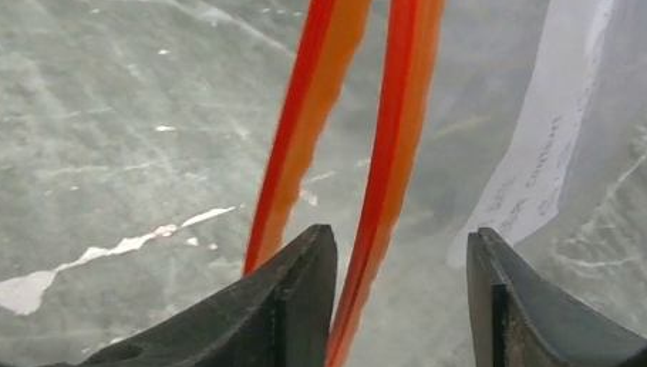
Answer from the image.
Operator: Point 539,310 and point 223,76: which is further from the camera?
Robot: point 223,76
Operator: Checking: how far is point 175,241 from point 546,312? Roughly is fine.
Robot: about 8 inches
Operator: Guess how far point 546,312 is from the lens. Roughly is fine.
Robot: about 3 inches
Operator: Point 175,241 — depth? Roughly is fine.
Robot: about 11 inches
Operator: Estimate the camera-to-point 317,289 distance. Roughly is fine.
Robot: about 5 inches
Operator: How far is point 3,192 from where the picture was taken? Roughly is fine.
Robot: about 10 inches
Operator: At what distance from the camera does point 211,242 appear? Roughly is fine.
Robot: about 11 inches
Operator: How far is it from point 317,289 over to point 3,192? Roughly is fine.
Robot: about 7 inches
